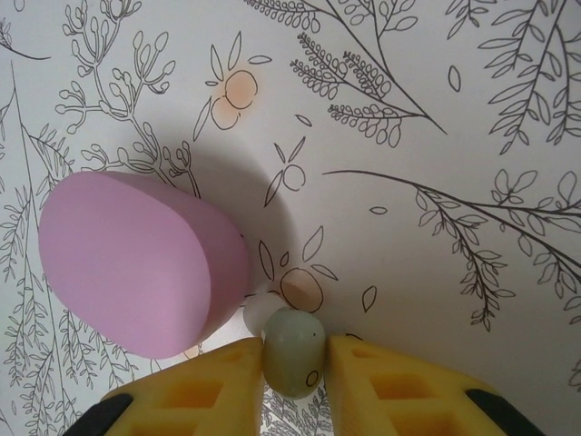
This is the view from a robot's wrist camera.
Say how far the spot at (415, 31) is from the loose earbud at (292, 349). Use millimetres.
81 mm
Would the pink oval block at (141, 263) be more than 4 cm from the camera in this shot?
Yep
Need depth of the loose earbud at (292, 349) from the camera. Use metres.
0.087 m
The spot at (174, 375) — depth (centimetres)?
7.1 cm
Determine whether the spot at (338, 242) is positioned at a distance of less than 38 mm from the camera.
Nope
